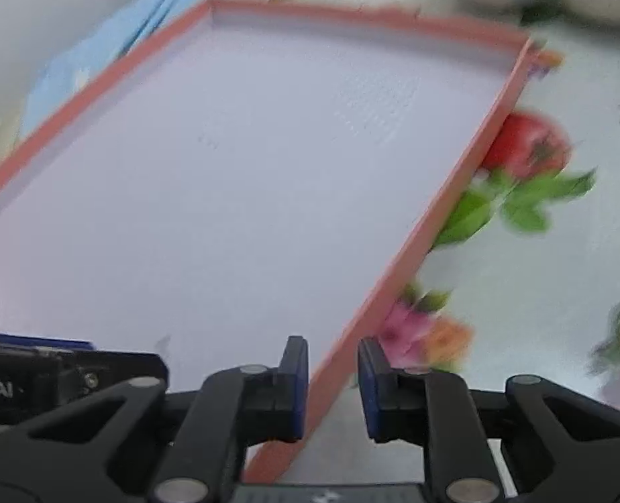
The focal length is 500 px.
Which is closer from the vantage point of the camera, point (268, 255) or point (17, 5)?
point (268, 255)

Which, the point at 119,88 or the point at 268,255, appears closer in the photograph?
the point at 268,255

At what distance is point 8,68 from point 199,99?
0.79 m

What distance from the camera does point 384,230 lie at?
0.859 feet

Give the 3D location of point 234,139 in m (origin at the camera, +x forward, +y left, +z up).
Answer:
(0.334, 0.052, 0.076)

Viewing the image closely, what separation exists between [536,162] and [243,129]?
196 millimetres

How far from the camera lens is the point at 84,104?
378 mm

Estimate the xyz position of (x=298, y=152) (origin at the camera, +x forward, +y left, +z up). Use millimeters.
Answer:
(314, 7, 63)

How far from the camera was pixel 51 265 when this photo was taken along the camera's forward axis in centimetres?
29.4

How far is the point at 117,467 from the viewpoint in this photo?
6.5cm

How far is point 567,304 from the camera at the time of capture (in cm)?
21.1

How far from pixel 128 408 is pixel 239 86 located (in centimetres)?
33.6

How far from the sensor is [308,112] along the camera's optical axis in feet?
1.10

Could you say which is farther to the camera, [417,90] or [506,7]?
[506,7]

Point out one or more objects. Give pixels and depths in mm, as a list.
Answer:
- pink box (455,190): 245 mm

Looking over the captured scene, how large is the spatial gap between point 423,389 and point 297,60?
0.34 m

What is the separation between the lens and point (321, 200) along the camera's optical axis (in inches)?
11.20

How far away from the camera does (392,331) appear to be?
22.5 cm
